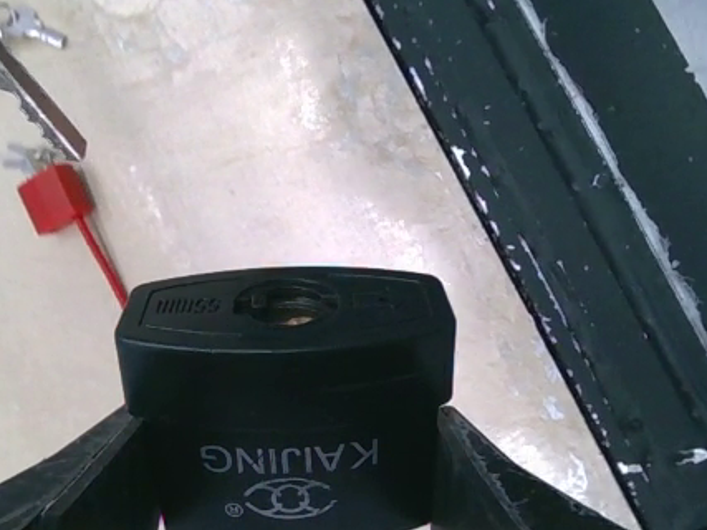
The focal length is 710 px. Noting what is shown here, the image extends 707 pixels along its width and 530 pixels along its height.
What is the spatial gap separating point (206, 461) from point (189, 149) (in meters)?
0.302

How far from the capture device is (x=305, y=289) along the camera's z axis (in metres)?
0.127

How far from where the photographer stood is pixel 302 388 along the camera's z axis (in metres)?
0.113

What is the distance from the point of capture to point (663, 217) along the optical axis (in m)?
0.329

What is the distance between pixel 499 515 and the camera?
0.087m

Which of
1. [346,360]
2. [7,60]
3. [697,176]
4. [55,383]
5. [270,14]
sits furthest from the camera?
[55,383]

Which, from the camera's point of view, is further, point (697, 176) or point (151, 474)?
point (697, 176)

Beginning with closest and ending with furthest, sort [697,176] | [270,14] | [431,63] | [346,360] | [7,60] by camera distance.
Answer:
[346,360] → [7,60] → [697,176] → [431,63] → [270,14]

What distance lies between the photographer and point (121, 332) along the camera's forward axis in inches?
4.58

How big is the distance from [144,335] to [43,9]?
0.379m

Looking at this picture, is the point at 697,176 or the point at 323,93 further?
the point at 323,93

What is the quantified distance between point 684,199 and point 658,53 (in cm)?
6.7

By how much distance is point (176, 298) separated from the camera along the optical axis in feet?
0.411

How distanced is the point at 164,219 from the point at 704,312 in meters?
0.280

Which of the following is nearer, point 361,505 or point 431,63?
point 361,505

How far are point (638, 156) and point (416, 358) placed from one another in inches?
10.09

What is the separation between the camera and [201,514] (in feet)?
0.412

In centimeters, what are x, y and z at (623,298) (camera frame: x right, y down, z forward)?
(12.6, 1.6, 33.6)

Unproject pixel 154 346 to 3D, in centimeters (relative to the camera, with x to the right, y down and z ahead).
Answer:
(-3.2, 1.3, 11.2)

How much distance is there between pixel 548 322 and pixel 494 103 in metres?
0.109

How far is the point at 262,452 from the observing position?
0.118 metres

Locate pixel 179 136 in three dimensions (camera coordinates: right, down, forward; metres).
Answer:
(-0.097, -0.071, 0.399)

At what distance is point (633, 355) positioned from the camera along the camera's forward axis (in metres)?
0.334
